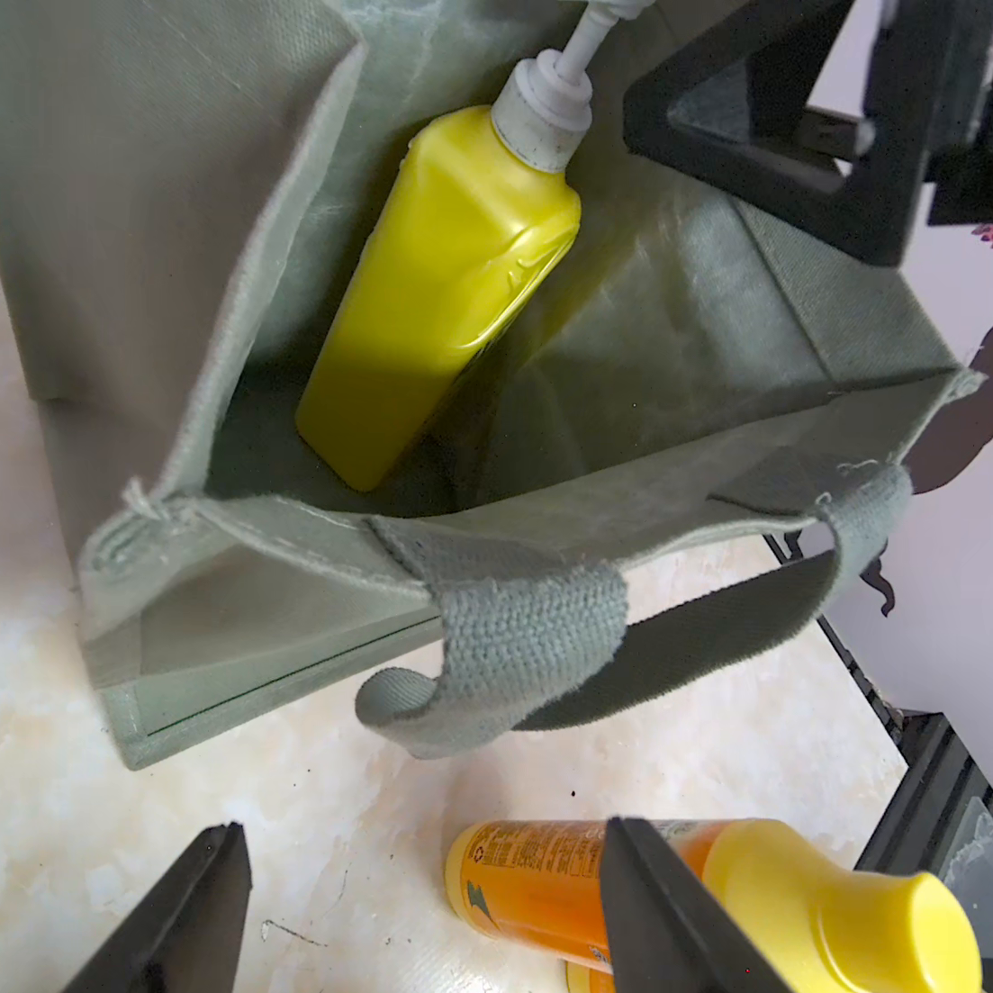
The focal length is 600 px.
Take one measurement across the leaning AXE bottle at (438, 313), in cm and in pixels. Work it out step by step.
True span ≈ 24.1 cm
Endpoints: (361, 491), (554, 50)
Span in the image = √((554 - 361)² + (491 - 50)²) = 481 px
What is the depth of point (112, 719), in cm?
29.7
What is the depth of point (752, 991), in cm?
6.2
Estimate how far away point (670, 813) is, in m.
0.427
